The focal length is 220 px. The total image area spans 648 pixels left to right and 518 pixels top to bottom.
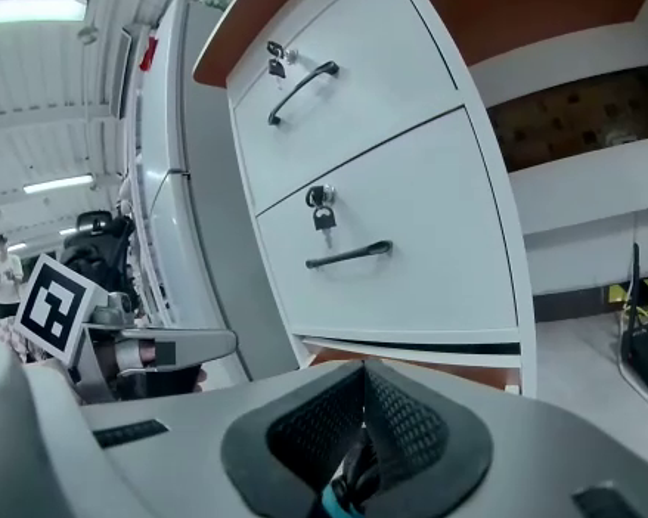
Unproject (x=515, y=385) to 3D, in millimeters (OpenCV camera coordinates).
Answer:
(164, 117, 138)

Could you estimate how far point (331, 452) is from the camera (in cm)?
8.2

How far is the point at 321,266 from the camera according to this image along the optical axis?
26.1cm

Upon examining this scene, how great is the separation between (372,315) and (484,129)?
0.642ft

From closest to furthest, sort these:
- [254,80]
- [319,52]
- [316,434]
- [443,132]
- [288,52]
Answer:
[316,434]
[443,132]
[319,52]
[288,52]
[254,80]

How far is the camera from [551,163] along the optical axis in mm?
300

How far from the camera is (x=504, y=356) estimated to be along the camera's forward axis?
143 millimetres

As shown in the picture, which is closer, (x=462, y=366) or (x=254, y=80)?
(x=462, y=366)

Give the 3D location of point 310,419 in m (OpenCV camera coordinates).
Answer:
(-0.007, 0.060, 0.075)

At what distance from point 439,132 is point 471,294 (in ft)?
0.427

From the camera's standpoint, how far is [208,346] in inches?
7.12

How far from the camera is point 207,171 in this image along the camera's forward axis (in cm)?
59.3

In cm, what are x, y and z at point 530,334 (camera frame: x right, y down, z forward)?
(15.4, 6.1, 12.1)

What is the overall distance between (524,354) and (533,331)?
0.077ft

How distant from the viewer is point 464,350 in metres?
0.175

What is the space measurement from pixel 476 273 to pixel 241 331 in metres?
0.608

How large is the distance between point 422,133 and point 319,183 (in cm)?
11.9

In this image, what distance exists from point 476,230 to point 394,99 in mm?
127

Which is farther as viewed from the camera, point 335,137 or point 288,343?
point 288,343

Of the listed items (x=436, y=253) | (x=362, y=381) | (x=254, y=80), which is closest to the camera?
(x=362, y=381)

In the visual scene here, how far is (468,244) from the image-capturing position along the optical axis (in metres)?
0.144

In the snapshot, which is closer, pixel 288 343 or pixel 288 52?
pixel 288 52

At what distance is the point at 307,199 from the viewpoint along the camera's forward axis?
206 mm
